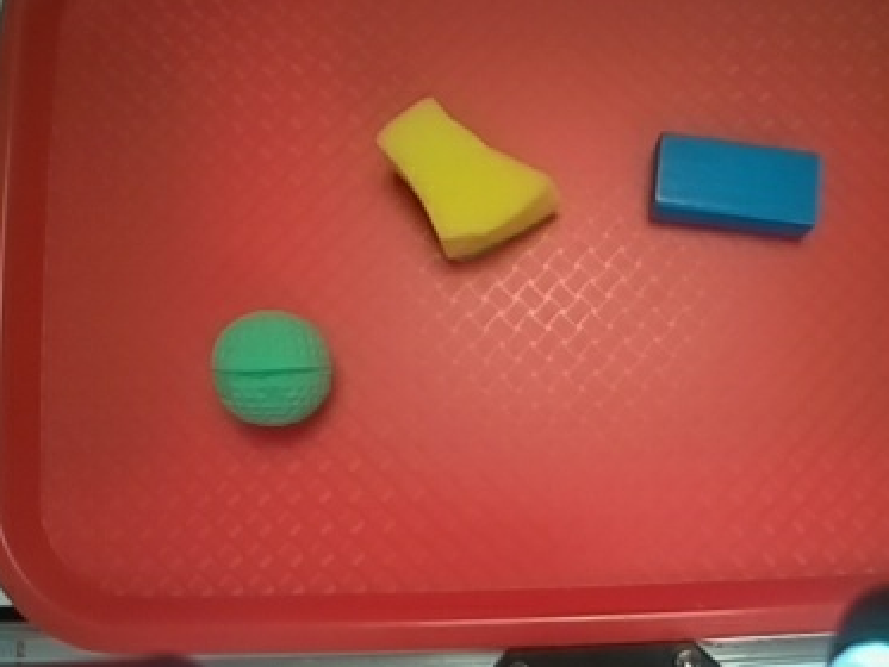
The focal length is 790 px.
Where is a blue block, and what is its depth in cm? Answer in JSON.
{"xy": [735, 184], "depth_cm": 28.0}
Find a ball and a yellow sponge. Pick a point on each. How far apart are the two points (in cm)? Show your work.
Ball: pixel (272, 370), depth: about 24.8 cm
Yellow sponge: pixel (463, 177), depth: about 26.1 cm
Gap across the image: about 8.8 cm
Depth gap = 26.1 - 24.8 = 1.3 cm
Total distance = sqrt(gap across the image^2 + depth gap^2) = sqrt(8.8^2 + 1.3^2) = 8.9 cm
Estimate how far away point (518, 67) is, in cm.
29.2
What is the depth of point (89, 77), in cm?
28.8
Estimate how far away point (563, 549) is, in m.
0.278
